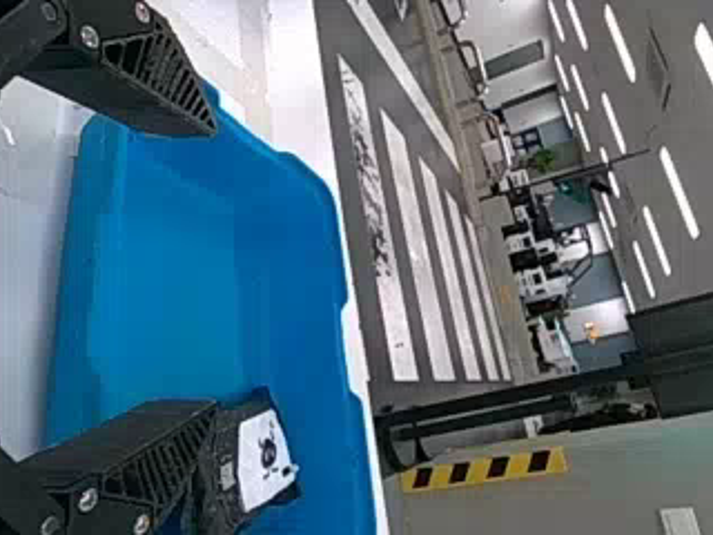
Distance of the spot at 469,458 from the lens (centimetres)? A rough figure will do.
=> around 236 centimetres
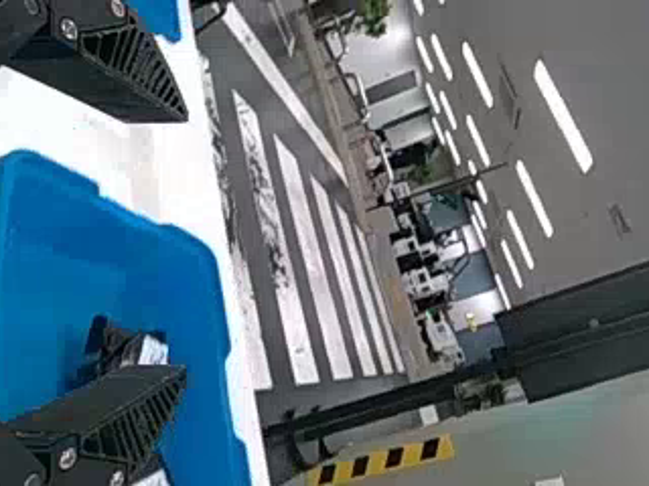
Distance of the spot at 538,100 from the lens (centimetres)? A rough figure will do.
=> around 476 centimetres
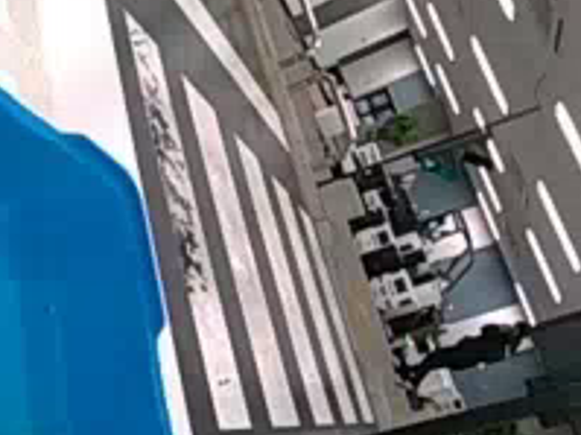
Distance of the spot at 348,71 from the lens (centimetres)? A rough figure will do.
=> around 834 centimetres
